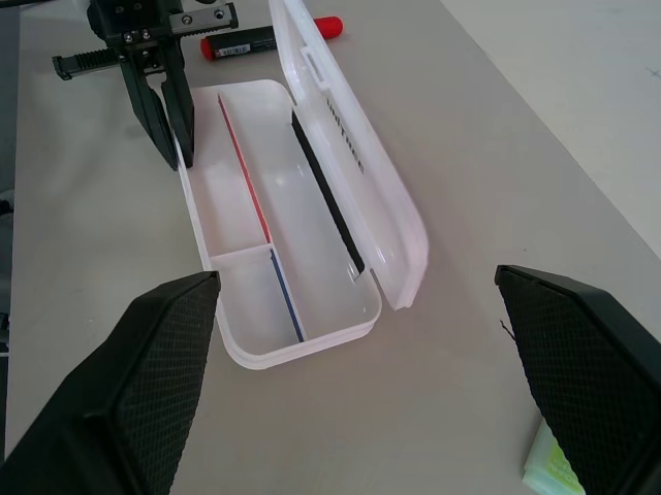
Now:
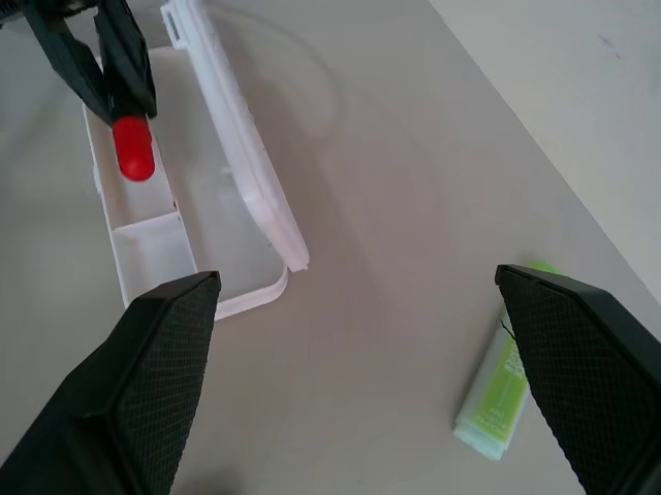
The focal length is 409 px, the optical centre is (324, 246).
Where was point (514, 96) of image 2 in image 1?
[563, 128]
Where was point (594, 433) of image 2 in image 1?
on the gripper
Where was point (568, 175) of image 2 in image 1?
[625, 208]
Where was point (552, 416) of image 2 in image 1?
on the gripper
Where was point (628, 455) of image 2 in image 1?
on the gripper
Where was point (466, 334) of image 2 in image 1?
hidden
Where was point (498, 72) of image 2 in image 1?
[544, 105]
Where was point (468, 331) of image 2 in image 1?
hidden
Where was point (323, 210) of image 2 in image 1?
hidden
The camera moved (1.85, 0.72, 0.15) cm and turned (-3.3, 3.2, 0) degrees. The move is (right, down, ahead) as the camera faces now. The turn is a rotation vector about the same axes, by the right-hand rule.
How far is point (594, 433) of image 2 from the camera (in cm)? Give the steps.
Same point in image 1: it moves with the camera, so can't triangulate
Depth: about 6.6 cm
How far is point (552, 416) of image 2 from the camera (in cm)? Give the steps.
Same point in image 1: it moves with the camera, so can't triangulate
Depth: about 7.8 cm
